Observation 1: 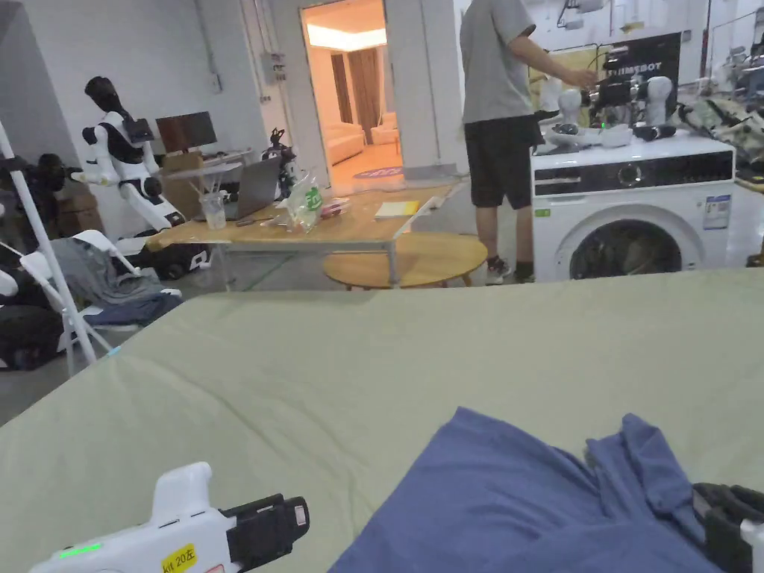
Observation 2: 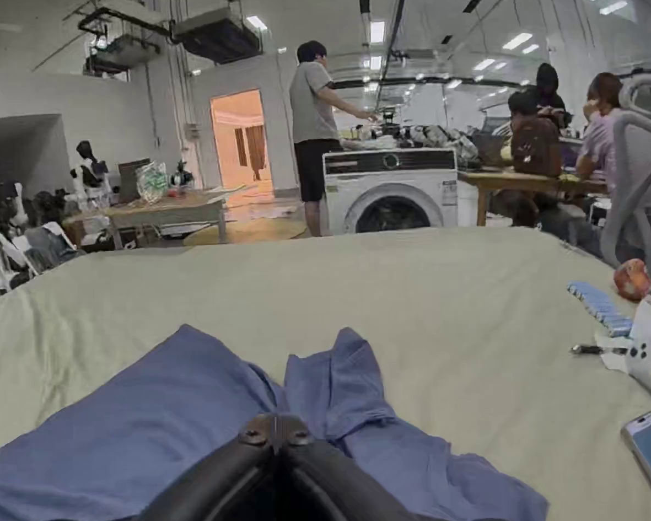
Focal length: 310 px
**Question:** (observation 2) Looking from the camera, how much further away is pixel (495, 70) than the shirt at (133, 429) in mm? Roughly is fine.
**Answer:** 6225

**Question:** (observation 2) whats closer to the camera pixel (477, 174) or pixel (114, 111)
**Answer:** pixel (477, 174)

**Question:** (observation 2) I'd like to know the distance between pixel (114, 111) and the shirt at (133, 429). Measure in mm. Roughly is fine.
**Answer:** 6200

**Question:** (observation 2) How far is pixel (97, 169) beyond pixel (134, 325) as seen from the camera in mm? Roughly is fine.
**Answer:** 2455

